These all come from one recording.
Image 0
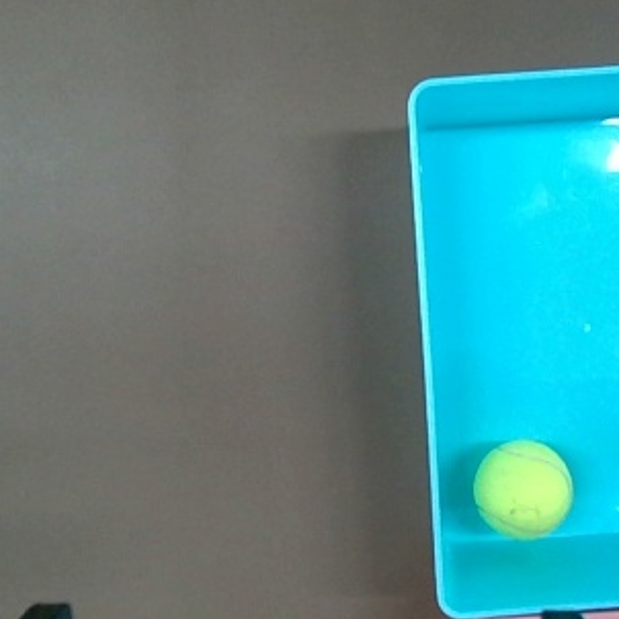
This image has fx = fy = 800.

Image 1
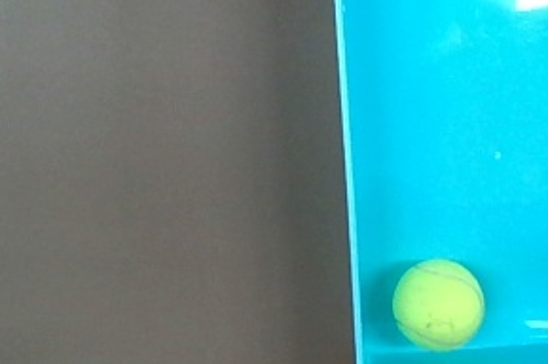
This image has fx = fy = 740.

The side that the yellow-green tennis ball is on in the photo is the right.
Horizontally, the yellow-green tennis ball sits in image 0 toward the right.
